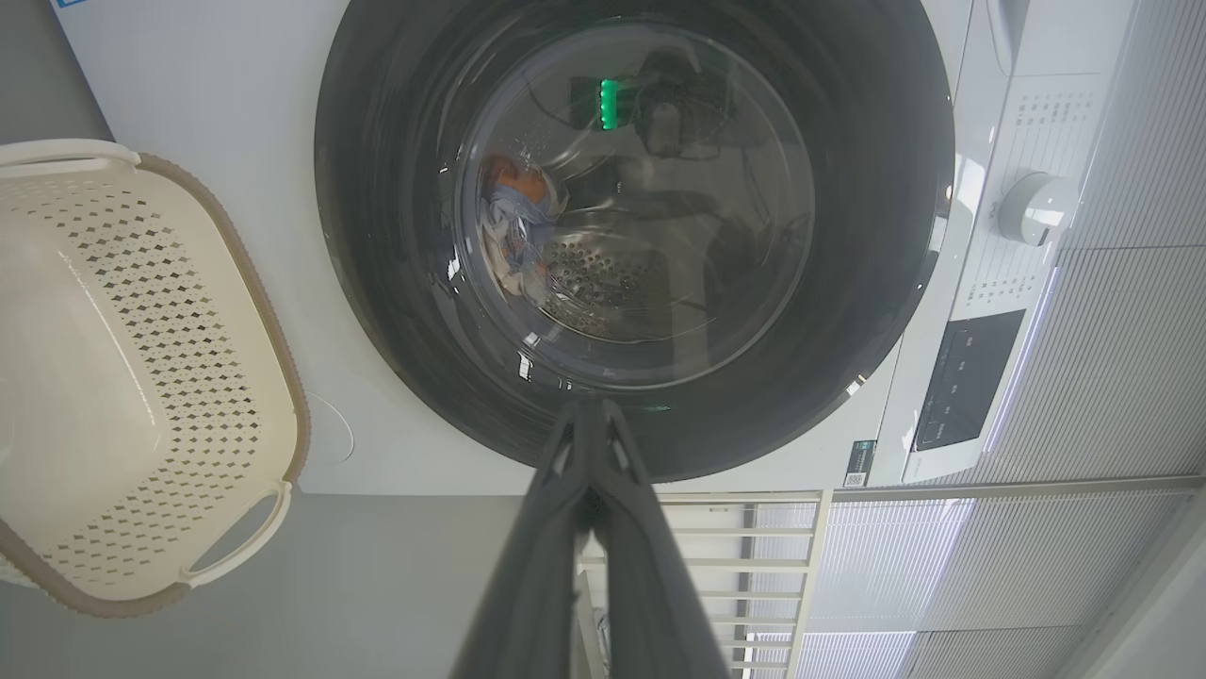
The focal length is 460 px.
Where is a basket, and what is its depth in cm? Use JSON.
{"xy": [156, 421], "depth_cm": 41.5}
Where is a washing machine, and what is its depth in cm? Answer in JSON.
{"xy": [705, 210], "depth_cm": 39.1}
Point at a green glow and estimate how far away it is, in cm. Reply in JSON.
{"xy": [609, 86], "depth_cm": 34.7}
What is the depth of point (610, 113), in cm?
36.1
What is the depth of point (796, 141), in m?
0.348
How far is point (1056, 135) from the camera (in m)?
0.322
